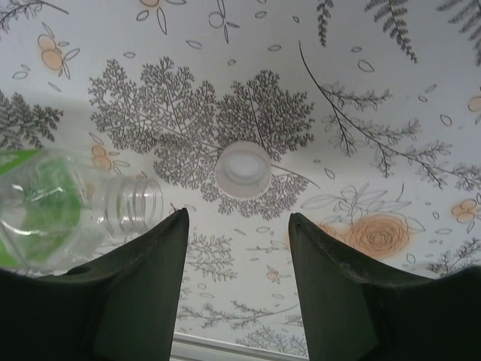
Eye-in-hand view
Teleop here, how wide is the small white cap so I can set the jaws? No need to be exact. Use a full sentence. Width-wise, the small white cap comes in at 3 cm.
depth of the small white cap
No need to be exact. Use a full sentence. Measured from the camera, the small white cap is 17 cm away.
